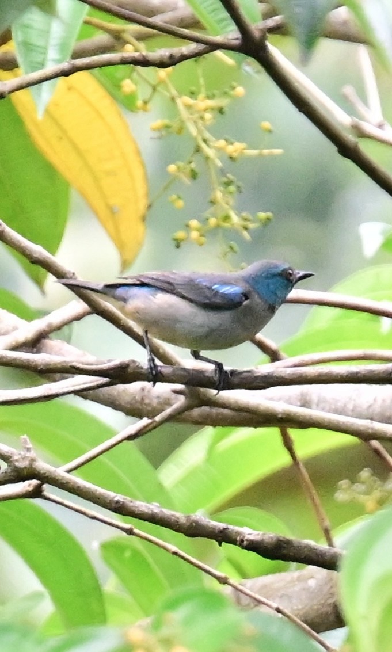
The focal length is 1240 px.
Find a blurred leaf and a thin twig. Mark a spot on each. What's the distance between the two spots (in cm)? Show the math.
Blurred leaf: at (235, 461), depth ~ 61.0 cm
Thin twig: at (304, 472), depth ~ 56.9 cm
Offset across the image ~ 3.0 cm
Depth offset = 61.0 - 56.9 = 4.1 cm
Total distance = sqrt(offset across the image**2 + depth offset**2) = sqrt(3.0**2 + 4.1**2) = 5.1 cm
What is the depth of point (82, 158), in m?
0.61
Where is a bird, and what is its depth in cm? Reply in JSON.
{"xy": [200, 305], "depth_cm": 60.8}
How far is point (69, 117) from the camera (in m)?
0.61
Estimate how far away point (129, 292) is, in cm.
60.9
